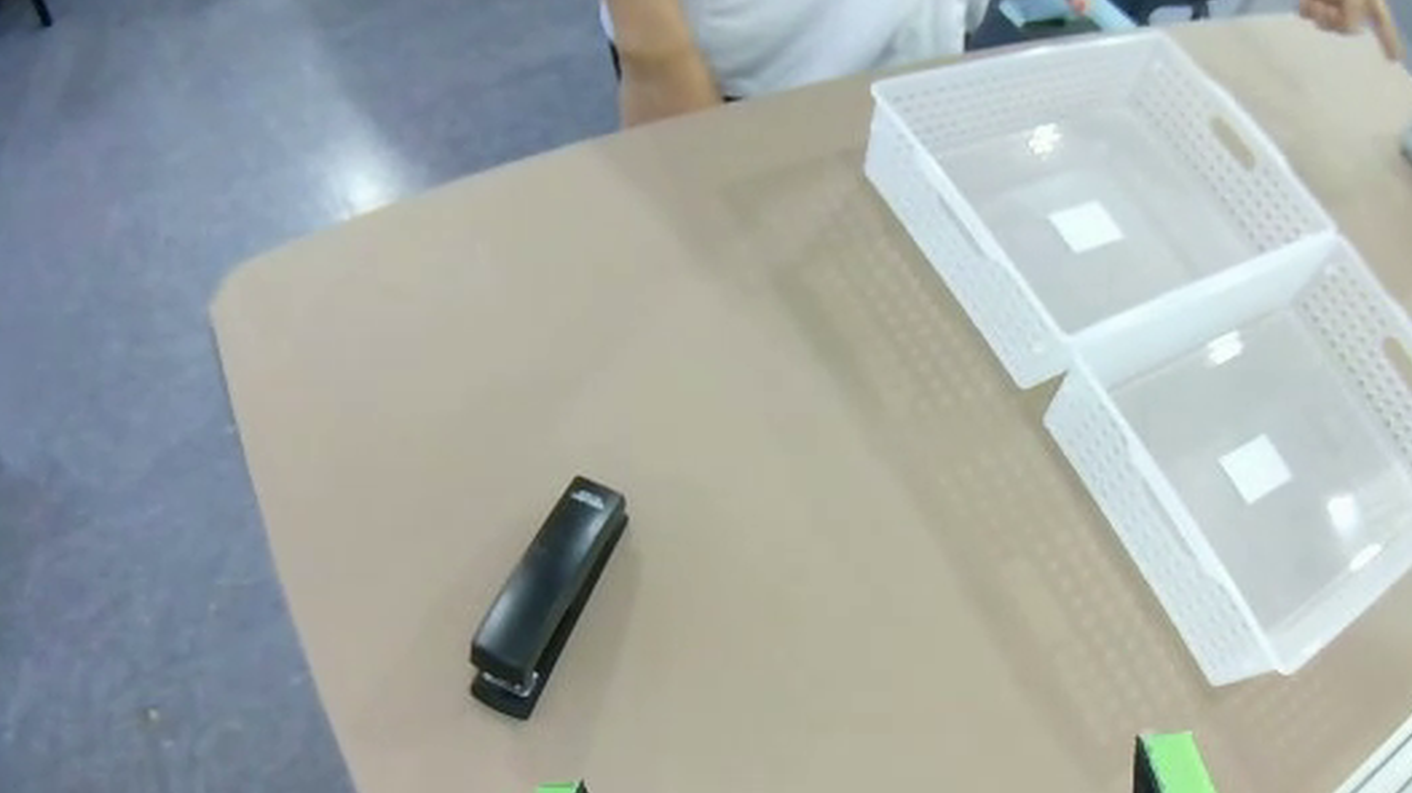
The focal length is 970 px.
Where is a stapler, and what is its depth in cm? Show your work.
Pixel: (553, 596)
Edges: (486, 705), (599, 486)
Size in pixels = sqrt((599 - 486)**2 + (705 - 486)**2) = 246 px
Physical size ~ 12.0 cm
Distance from the camera = focal length * physical size / size in pixels = 970 * 12.0 / 246 = 47.3 cm
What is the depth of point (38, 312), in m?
1.479
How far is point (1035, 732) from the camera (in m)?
0.499
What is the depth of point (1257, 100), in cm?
76.8
